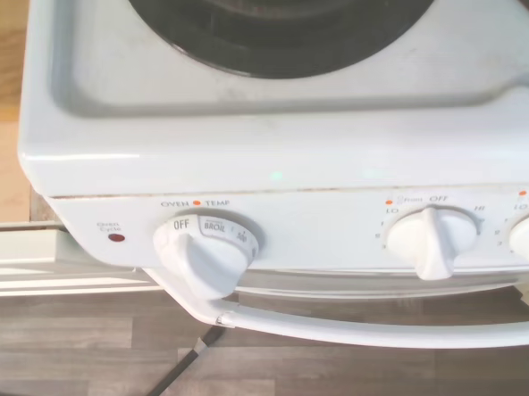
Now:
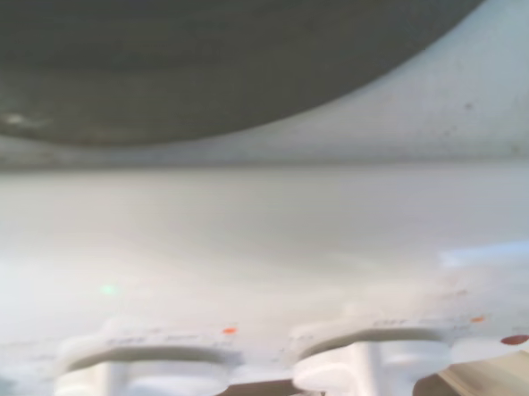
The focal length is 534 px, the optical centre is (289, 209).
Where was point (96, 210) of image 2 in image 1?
out of view
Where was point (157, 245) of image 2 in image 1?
out of view
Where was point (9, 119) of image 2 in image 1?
out of view
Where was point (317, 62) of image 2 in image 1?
out of view
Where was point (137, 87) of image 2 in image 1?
out of view
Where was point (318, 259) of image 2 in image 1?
out of view
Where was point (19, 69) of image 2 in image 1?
out of view
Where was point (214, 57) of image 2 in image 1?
out of view
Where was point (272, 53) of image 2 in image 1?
out of view
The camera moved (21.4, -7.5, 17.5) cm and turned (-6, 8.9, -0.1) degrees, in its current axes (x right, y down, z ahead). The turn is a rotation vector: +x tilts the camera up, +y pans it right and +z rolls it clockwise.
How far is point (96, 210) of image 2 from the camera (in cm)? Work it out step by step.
Same point in image 1: out of view, so can't triangulate
Estimated depth ≈ 10.5 cm
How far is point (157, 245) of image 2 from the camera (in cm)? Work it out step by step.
Same point in image 1: out of view, so can't triangulate
Estimated depth ≈ 10.8 cm
